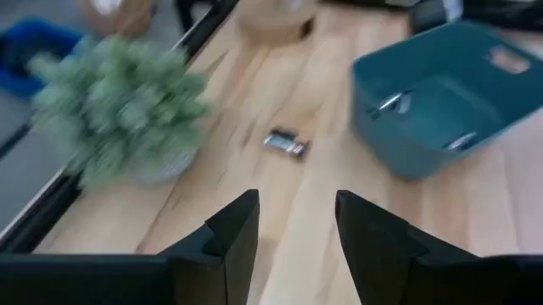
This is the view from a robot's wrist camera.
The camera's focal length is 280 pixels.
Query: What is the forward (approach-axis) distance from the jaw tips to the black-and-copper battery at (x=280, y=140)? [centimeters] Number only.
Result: 21.4
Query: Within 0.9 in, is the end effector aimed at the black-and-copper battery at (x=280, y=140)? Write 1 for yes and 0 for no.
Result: 0
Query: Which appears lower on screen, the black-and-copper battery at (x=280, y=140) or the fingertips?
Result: the fingertips
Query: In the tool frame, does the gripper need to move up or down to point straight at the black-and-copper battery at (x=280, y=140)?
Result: down
